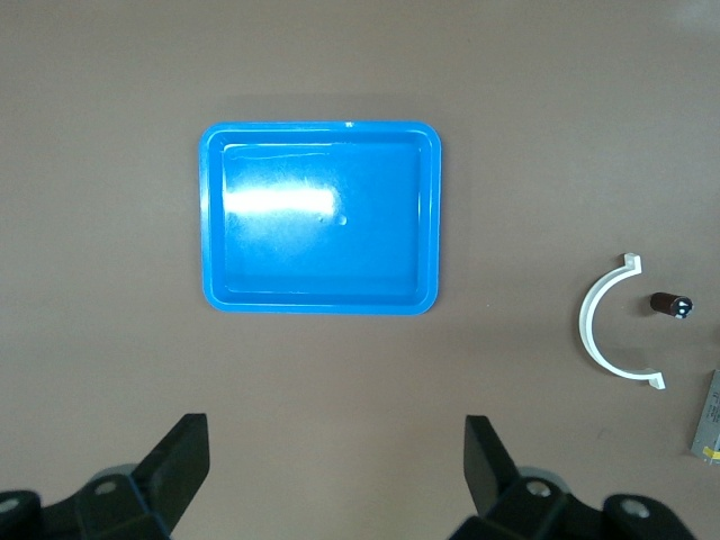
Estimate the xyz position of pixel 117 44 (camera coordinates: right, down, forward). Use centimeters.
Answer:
(-35.1, -32.9, 61.6)

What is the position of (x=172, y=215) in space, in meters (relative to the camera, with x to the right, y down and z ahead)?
(-0.281, -0.088, 0.640)

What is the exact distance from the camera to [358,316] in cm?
64.4

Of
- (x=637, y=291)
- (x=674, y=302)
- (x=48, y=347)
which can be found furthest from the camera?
(x=48, y=347)

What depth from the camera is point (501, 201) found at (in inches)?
24.33

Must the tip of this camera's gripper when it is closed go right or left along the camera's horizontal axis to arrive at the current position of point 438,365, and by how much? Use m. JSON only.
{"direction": "right", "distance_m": 0.121}

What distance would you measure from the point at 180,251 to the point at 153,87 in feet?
0.780

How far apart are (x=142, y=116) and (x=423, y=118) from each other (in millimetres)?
404

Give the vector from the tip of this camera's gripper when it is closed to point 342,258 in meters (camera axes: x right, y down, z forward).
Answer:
(-0.020, -0.086, 0.472)

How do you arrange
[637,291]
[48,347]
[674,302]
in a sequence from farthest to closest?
[48,347]
[637,291]
[674,302]

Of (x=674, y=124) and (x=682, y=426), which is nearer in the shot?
(x=674, y=124)

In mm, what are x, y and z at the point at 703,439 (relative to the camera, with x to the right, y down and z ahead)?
(495, 239, 629)

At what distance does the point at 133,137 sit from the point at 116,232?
141 millimetres

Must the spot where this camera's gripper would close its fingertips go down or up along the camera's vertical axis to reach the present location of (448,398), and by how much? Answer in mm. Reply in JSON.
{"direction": "down", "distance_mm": 124}

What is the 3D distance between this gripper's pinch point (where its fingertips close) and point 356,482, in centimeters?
57.2

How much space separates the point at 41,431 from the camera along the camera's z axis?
0.686 m

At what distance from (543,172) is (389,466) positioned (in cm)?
49.1

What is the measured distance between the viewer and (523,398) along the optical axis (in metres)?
0.649

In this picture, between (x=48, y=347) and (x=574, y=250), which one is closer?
(x=574, y=250)

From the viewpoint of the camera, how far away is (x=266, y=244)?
2.094 ft

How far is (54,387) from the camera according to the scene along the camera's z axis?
0.677 m

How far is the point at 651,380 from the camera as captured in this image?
0.619 meters

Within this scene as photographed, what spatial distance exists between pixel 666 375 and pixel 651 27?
48.8 cm

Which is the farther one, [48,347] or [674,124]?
[48,347]

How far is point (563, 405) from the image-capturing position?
64.7 centimetres

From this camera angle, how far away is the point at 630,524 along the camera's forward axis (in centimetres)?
9.1

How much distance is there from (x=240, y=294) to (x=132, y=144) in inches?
10.56
